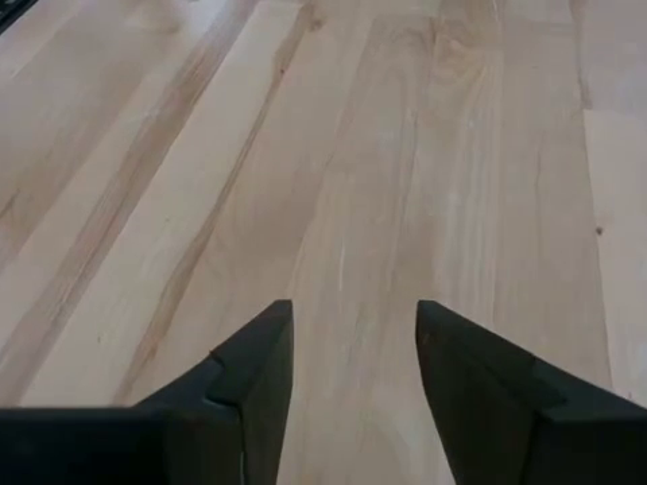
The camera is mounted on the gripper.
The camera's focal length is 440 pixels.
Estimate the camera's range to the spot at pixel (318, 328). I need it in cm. approximately 19.1cm
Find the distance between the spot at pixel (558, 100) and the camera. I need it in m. approximately 0.272m
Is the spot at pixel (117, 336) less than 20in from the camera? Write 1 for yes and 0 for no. 1
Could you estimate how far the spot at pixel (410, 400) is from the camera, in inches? approximately 6.8in
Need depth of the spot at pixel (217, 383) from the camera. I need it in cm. approximately 6.4cm
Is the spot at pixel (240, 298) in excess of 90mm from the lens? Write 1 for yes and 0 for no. 1
